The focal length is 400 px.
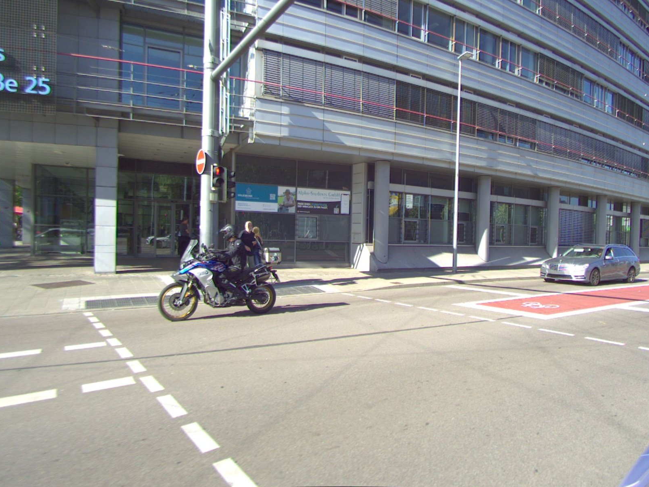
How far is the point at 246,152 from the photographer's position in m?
15.4

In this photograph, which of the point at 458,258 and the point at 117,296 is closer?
the point at 117,296

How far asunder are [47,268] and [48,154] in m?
4.06

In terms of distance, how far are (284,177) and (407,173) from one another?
532cm

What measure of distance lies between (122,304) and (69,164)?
11.1m

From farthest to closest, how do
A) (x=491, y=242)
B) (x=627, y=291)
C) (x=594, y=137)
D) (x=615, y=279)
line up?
(x=594, y=137) → (x=491, y=242) → (x=615, y=279) → (x=627, y=291)

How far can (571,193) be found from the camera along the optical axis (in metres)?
23.7

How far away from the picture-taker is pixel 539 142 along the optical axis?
19.7m

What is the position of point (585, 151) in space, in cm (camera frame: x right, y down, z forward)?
(1470, -497, 2192)

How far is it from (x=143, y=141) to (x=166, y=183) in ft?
27.3

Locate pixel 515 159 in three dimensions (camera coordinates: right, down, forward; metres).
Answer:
(9.08, -3.85, 18.67)

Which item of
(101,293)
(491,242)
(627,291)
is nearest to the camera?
(101,293)

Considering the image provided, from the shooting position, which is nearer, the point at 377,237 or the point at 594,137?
the point at 377,237

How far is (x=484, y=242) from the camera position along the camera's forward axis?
18639mm

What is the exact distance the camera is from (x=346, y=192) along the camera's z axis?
1684 cm

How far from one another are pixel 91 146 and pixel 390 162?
1042cm

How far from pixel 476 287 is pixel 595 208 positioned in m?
18.1

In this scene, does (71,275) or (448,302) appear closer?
(448,302)

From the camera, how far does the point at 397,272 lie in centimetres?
1502

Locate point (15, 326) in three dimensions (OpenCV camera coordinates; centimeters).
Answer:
(-505, 130, 687)

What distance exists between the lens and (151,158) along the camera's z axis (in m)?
18.4

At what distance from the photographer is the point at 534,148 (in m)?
19.3

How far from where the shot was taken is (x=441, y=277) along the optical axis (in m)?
14.1
